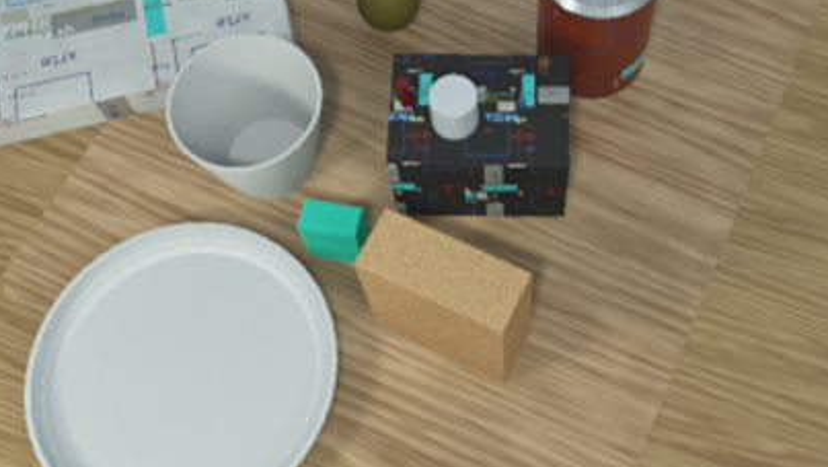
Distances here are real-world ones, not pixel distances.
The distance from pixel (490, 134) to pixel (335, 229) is 106mm.
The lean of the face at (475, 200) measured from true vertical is 0 deg.
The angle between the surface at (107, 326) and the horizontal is 0 deg.
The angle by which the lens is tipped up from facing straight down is 21 deg.
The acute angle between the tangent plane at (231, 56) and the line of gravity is 11 deg.
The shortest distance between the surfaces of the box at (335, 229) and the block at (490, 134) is 22mm.
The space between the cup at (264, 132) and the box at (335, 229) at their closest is 20mm.
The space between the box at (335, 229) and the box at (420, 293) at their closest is 25mm.
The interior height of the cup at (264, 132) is 79mm.
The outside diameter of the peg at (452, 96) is 27mm.
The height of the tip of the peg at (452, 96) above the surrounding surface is 28mm.
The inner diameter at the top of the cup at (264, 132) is 87mm.
